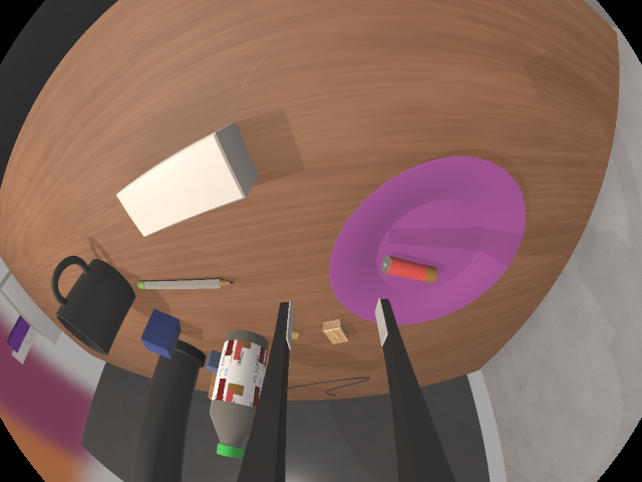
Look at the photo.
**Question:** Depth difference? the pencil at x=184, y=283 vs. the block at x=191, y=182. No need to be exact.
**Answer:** 0.09 m.

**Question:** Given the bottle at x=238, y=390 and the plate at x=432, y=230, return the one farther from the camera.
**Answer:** The bottle.

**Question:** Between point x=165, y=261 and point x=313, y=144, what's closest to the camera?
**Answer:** Point x=313, y=144.

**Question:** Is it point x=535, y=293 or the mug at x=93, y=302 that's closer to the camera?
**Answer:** The mug at x=93, y=302.

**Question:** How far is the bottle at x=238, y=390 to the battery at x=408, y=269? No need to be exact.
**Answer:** 0.22 m.

